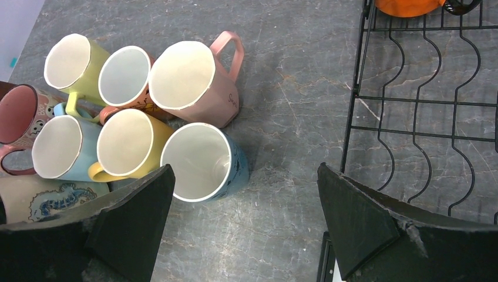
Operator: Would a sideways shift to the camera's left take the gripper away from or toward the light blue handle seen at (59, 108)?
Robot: Toward.
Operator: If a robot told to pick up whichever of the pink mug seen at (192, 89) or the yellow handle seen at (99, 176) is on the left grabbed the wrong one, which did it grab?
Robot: The pink mug.
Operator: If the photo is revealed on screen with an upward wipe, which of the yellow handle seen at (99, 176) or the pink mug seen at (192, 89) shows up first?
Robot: The yellow handle.
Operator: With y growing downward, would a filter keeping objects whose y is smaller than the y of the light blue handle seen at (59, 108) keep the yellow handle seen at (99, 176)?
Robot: No.
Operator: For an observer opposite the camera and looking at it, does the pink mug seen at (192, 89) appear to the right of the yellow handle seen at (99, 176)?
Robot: No.
